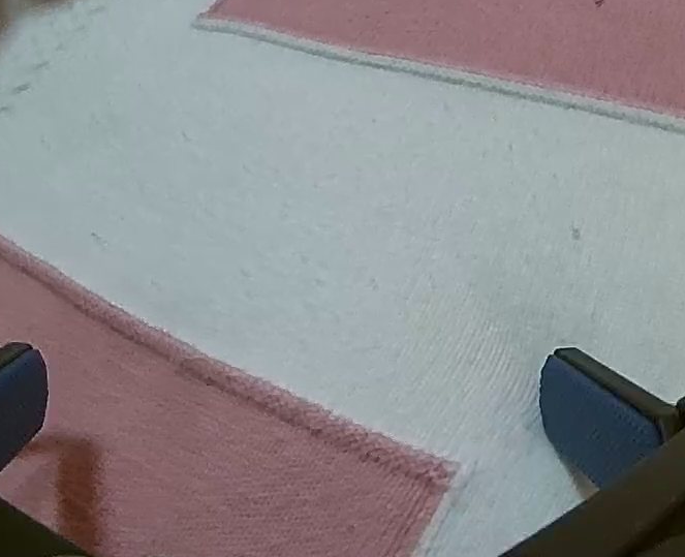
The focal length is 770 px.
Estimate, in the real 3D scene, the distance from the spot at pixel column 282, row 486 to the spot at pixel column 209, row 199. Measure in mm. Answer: It's about 80 mm.
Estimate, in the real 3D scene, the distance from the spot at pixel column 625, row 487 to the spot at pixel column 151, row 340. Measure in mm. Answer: It's about 124 mm.
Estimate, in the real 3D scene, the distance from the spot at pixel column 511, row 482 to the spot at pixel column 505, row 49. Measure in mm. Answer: It's about 121 mm.
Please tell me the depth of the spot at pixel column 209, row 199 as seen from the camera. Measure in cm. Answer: It's 19.5 cm away.
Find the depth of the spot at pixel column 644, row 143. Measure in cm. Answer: Roughly 17.6 cm.
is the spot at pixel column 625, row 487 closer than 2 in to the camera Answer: No
